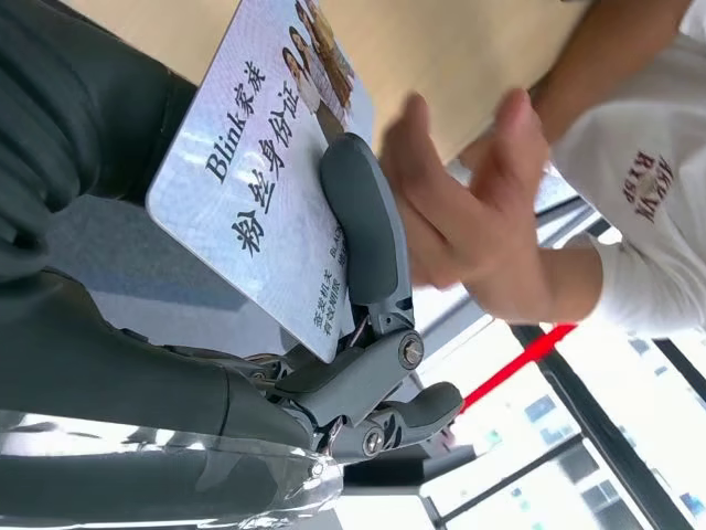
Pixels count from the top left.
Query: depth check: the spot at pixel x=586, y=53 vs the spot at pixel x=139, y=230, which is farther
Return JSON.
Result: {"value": "spot at pixel x=139, y=230"}
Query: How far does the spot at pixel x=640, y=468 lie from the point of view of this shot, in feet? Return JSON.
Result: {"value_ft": 8.1}
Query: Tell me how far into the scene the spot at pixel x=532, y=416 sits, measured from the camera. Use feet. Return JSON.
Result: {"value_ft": 9.7}
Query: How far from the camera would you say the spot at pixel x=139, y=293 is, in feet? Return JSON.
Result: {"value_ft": 5.2}
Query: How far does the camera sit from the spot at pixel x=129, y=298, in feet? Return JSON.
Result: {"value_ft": 5.2}
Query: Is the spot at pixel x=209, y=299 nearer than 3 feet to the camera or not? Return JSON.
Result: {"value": false}
